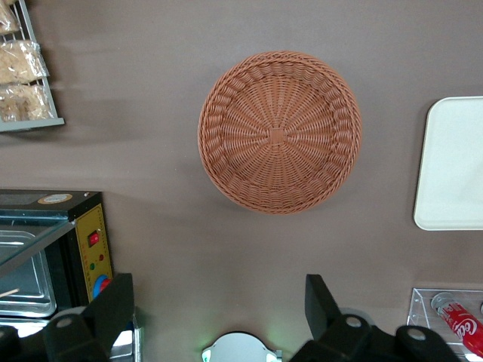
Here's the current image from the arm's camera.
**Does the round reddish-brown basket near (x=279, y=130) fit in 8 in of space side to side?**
no

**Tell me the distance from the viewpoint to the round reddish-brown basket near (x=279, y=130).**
about 56 cm

